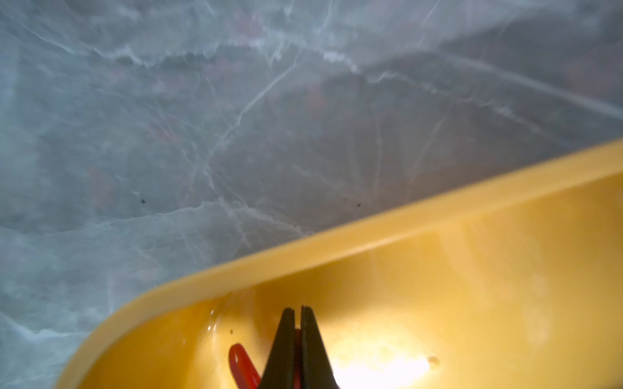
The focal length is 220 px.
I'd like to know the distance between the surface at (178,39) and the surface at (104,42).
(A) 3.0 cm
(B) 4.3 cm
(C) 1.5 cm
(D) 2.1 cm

B

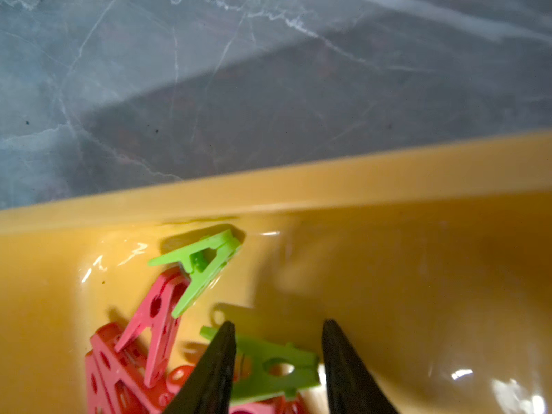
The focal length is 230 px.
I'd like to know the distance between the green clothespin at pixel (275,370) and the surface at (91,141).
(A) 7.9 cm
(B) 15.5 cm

B

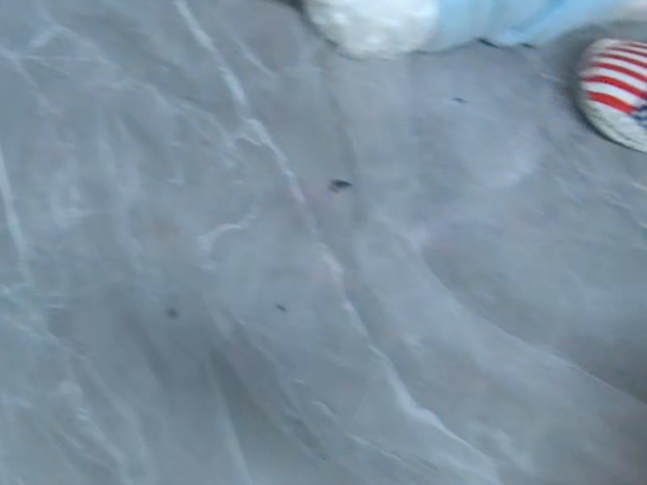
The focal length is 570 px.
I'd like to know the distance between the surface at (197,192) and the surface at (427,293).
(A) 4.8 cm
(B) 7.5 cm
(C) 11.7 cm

C

